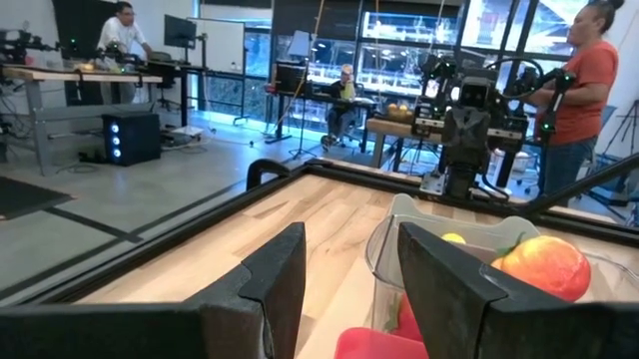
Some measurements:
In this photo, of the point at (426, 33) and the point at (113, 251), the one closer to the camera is the point at (113, 251).
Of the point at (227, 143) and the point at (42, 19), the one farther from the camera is the point at (227, 143).
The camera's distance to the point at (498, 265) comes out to 1.0 ft.
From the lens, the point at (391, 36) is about 13.8 ft away.
